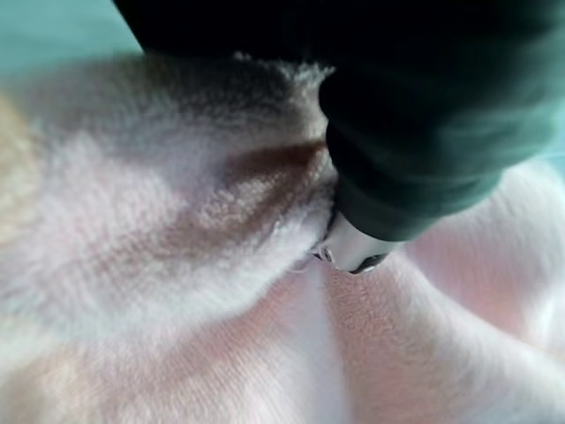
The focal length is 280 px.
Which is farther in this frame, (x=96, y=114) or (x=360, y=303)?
(x=360, y=303)

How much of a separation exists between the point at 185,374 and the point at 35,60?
0.21m

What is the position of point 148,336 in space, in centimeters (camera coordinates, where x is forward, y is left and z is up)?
(9.6, 4.9, -3.8)

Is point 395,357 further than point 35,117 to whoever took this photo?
Yes

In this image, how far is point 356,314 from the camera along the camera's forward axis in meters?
0.10

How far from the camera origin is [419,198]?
0.225 feet

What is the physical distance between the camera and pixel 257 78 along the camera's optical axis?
92 mm

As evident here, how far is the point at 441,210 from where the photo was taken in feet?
0.24

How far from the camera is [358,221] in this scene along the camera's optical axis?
7.8cm

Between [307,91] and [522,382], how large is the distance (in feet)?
0.41

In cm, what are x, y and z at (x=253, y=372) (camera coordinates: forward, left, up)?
(9.8, 1.2, -5.1)

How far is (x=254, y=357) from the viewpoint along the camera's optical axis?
10.0 centimetres

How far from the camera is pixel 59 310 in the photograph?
81 millimetres

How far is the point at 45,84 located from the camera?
78 millimetres

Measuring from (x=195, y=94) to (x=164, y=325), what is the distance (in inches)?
3.06

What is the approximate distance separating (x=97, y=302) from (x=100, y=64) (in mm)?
72

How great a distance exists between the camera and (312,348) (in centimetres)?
10.3

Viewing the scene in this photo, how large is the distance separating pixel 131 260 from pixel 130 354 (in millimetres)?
37

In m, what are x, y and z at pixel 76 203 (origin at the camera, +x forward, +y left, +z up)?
(0.080, 0.061, 0.007)

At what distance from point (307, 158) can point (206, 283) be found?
2.07 inches
